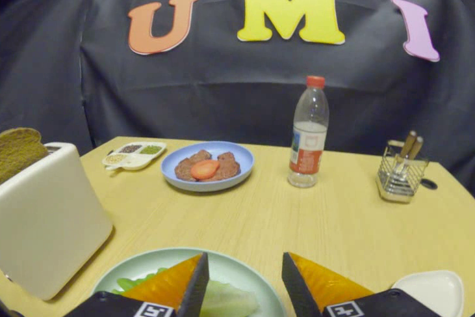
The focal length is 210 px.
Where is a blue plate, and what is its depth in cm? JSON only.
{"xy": [216, 147], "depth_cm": 55.2}
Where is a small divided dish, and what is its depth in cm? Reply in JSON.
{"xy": [134, 153], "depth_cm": 54.7}
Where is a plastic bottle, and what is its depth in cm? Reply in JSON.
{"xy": [310, 121], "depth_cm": 34.5}
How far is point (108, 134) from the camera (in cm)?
80.4
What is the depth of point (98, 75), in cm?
66.4
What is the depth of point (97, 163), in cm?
53.4
